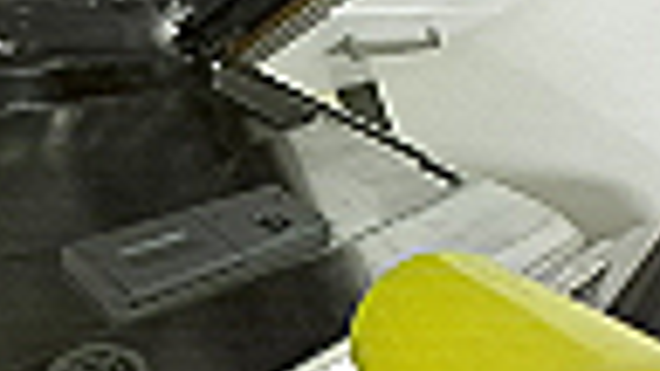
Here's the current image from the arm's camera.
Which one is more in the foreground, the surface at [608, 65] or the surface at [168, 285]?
Weighing the surface at [608, 65] against the surface at [168, 285] for camera distance, the nearer is the surface at [168, 285].

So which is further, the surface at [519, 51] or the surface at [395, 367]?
Checking the surface at [519, 51] against the surface at [395, 367], the farther from the camera turns out to be the surface at [519, 51].

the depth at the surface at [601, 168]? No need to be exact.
The camera sees the surface at [601, 168] at a depth of 1123 millimeters.

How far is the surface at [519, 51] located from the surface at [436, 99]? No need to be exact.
The vector from the surface at [519, 51] to the surface at [436, 99] has a length of 195 millimeters.

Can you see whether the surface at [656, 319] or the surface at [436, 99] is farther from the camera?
Of the two, the surface at [656, 319] and the surface at [436, 99], the farther is the surface at [436, 99].

